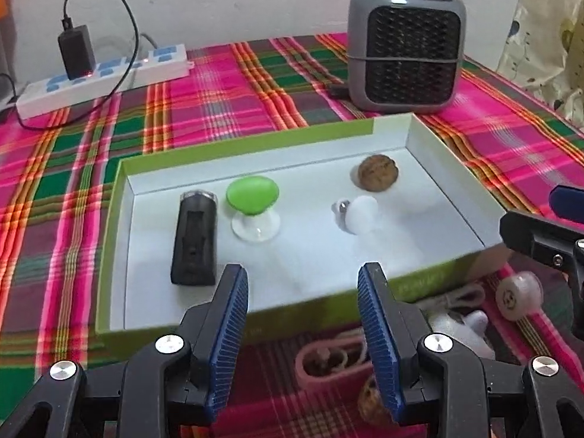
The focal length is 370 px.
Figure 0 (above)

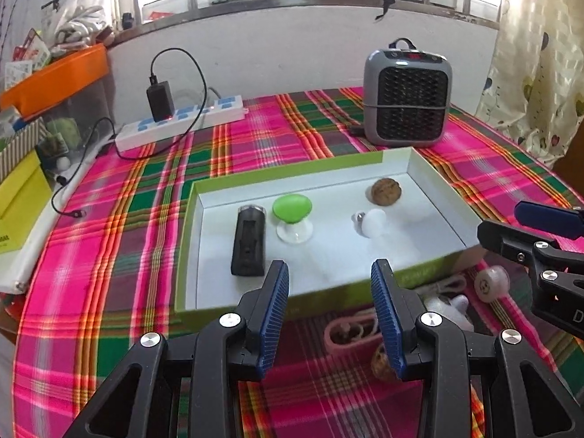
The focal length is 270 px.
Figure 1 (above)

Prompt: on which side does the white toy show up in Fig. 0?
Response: right

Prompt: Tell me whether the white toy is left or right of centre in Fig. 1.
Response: right

